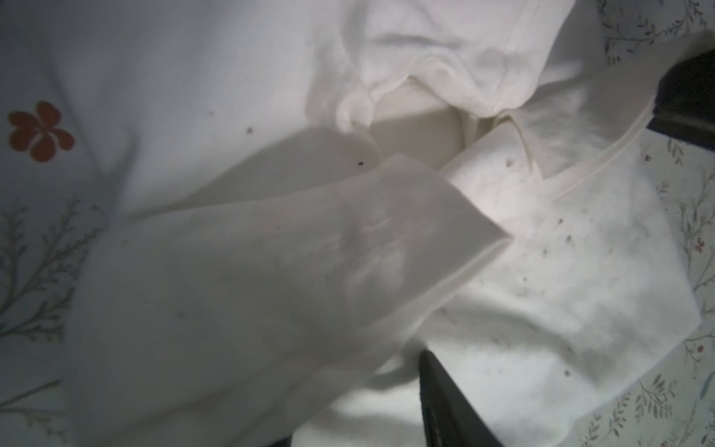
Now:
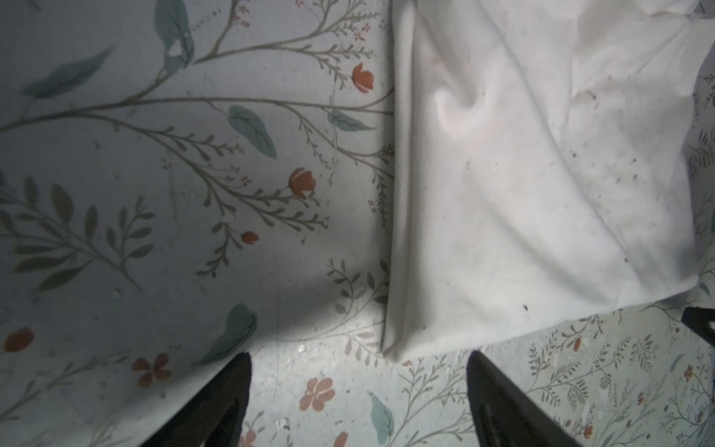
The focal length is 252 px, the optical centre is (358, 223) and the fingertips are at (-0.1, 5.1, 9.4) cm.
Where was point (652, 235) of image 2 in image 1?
[618, 291]
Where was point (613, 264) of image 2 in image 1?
[551, 382]
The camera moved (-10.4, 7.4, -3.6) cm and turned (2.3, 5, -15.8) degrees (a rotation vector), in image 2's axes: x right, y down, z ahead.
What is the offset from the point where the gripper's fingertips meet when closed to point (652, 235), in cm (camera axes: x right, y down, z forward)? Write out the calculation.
Same point in image 1: (618, 291)
Lens distortion: small
Without the rotation = (618, 291) rotated by (-2.3, -5, 15.8) degrees = (553, 358)
Disparity in y = 358 - 235 = 123 px
Pixels from centre = 358 - 223 = 135 px
Depth = (focal length * move down - pixels from centre * move ahead) / disparity = (252 * 7.4 - 135 * (-3.6)) / 123 = (1864.8 - (-486)) / 123 = 2350.8 / 123 = 19.1 cm
Right of the camera: about 22.4 cm
Down from the camera: about 0.8 cm
From the fingertips = (right, down, depth) - fingertips = (22.4, 0.8, 19.1) - (-0.1, 5.1, 9.4) = (22.5, -4.3, 9.7) cm
If I closed now, would that point be between the fingertips? no
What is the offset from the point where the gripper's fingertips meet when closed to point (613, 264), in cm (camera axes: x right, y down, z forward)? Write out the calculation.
Same point in image 1: (551, 382)
Lens distortion: small
Without the rotation = (551, 382) rotated by (-2.3, -5, 15.8) degrees = (474, 431)
Disparity in y = 431 - 264 = 167 px
Pixels from centre = 431 - 223 = 208 px
Depth = (focal length * move down - pixels from centre * move ahead) / disparity = (252 * 7.4 - 208 * (-3.6)) / 167 = (1864.8 - (-748.8)) / 167 = 2613.6 / 167 = 15.7 cm
Right of the camera: about 16.0 cm
Down from the camera: about 2.4 cm
From the fingertips = (right, down, depth) - fingertips = (16.0, 2.4, 15.7) - (-0.1, 5.1, 9.4) = (16.1, -2.7, 6.3) cm
If I closed now, would that point be between the fingertips? no
